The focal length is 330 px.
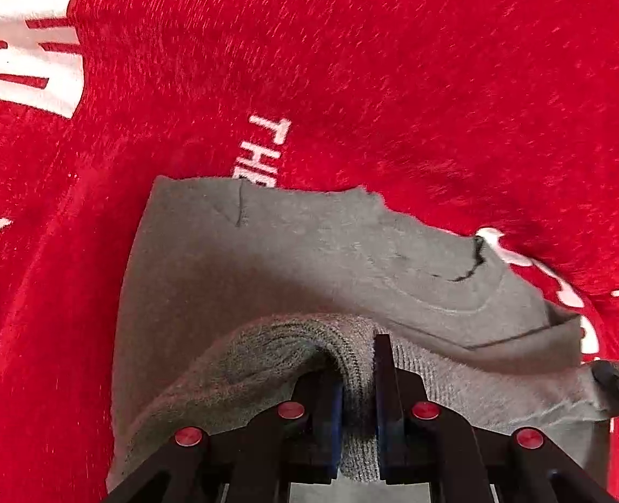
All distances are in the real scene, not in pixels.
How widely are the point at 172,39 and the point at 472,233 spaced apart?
316mm

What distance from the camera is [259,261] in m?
0.191

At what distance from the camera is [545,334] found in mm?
264

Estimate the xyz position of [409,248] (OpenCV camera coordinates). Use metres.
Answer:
(0.079, -0.002, 0.256)

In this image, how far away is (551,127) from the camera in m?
0.187

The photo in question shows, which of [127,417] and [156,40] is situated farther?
[156,40]

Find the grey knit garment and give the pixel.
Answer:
(304,258)

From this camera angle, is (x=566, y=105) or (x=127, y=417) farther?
(x=566, y=105)

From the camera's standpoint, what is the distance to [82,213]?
0.185m

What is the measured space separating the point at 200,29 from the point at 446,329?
0.878 ft

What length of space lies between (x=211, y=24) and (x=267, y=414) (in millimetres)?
203

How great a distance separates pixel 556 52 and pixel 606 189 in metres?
0.155

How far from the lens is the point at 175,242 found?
16.6 cm

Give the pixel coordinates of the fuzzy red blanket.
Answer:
(411, 52)

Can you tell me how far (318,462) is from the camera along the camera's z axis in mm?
66

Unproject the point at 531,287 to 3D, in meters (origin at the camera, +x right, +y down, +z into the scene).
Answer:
(0.235, 0.038, 0.298)

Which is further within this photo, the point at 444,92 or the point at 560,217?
the point at 560,217

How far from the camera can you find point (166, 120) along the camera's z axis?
240mm

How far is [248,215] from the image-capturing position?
0.205m
